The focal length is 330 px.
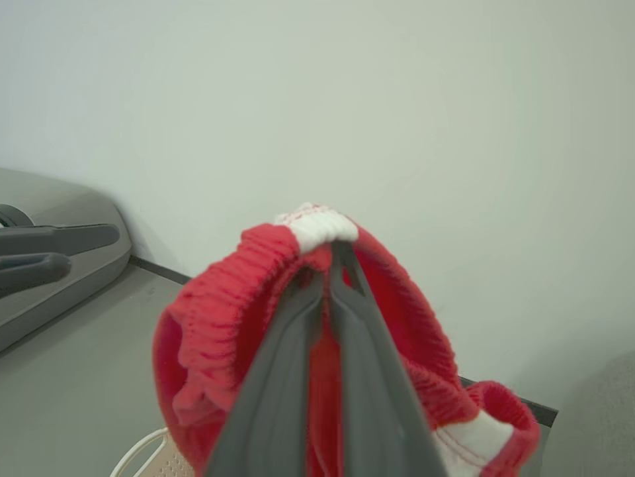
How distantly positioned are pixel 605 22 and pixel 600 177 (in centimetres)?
14.1

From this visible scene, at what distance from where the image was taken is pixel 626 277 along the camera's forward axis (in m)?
0.366

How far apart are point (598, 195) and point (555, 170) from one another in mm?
48

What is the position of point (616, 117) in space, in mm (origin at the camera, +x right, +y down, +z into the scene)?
(281, -113, 305)

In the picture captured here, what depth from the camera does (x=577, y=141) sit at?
326 mm

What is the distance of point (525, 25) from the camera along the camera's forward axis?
305mm

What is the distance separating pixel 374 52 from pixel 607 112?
9.34 inches

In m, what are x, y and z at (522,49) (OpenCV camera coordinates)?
(0.198, -0.181, 0.314)

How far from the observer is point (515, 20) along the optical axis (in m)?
0.307

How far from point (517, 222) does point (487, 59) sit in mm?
182

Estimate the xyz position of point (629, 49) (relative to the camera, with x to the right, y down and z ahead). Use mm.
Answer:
(275, -166, 281)

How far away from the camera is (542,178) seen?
0.354 metres

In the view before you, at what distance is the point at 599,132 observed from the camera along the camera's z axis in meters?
0.314

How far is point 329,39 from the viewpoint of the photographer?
387mm

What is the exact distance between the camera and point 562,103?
31.7 centimetres

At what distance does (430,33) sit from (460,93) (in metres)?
0.069

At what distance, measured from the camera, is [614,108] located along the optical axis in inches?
11.91
